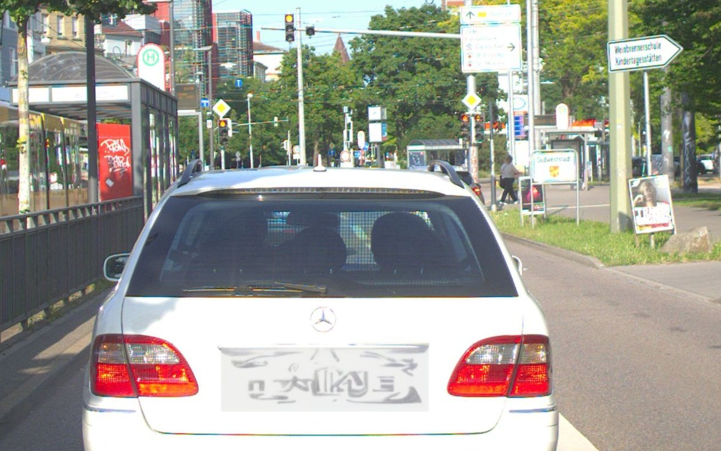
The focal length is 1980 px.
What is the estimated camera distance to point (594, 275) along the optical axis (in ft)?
91.7

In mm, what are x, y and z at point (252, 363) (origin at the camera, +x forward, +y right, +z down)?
(6474, -355, 449)

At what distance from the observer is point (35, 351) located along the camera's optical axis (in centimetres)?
1484

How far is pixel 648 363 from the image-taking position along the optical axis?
14870 millimetres

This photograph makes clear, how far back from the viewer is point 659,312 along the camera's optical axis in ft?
66.6

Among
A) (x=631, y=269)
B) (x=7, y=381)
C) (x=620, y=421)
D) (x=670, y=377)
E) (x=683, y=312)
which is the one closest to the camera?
(x=620, y=421)

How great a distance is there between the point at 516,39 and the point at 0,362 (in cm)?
4539

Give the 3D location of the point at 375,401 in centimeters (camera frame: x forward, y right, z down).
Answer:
(675, 5, 59)

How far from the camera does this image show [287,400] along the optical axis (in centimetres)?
671

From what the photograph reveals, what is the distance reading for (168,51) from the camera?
37.9m

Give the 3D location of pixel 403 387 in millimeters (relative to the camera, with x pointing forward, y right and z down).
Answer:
(6789, 145, 549)

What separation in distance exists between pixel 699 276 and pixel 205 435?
20.7 meters

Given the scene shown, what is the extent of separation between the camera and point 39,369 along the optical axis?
13609 mm

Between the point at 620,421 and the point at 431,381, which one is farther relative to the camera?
the point at 620,421

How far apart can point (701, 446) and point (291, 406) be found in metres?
4.50

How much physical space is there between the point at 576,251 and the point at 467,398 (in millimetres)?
28189

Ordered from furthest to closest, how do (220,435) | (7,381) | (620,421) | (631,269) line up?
(631,269) → (7,381) → (620,421) → (220,435)

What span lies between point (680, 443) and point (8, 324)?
18.9ft

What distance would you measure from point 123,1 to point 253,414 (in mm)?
13661

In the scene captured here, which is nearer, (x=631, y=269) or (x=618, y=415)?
(x=618, y=415)

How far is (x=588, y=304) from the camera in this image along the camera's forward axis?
844 inches

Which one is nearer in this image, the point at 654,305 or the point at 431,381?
the point at 431,381

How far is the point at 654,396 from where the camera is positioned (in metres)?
13.0
